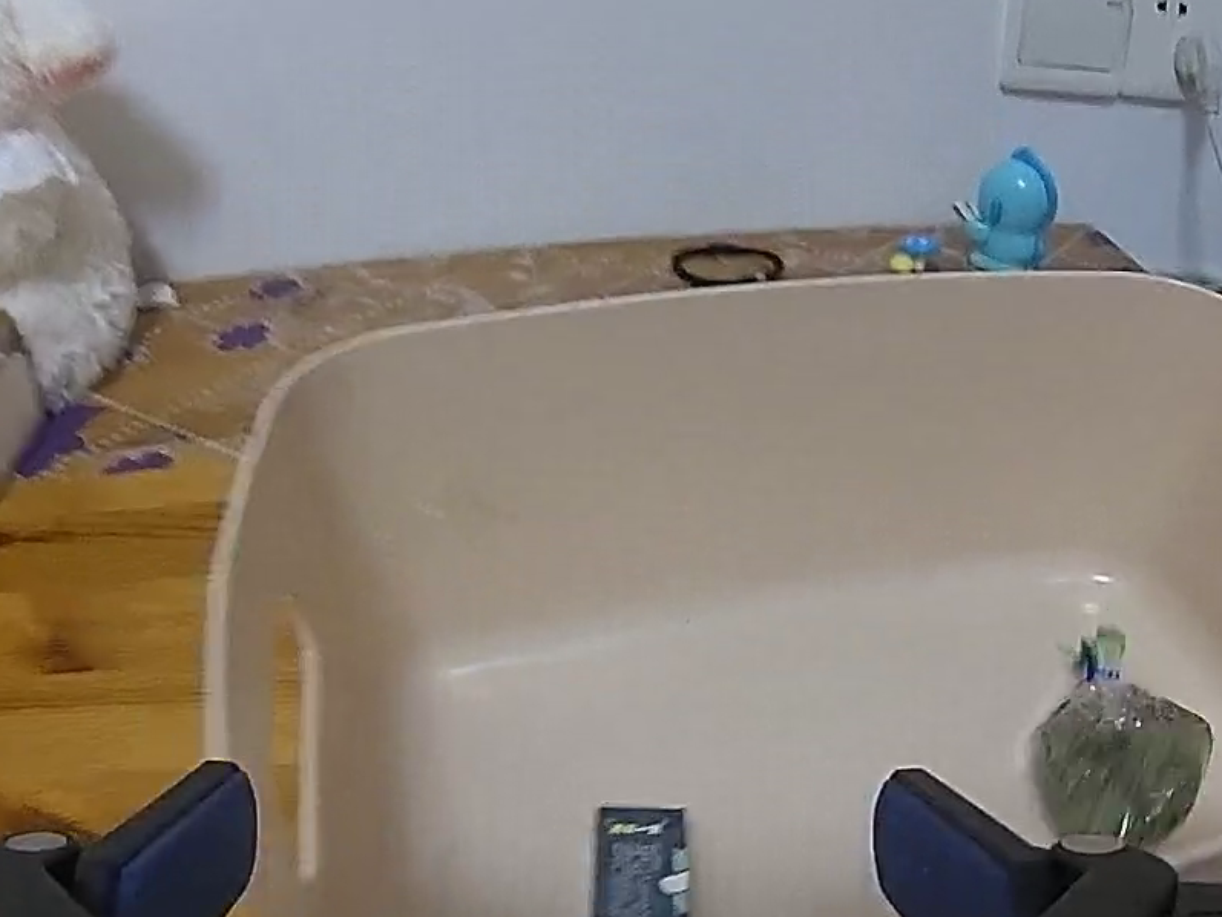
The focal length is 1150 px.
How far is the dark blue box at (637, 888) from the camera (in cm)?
30.5
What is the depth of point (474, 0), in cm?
56.8
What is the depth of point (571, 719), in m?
0.350
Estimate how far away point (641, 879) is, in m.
0.287
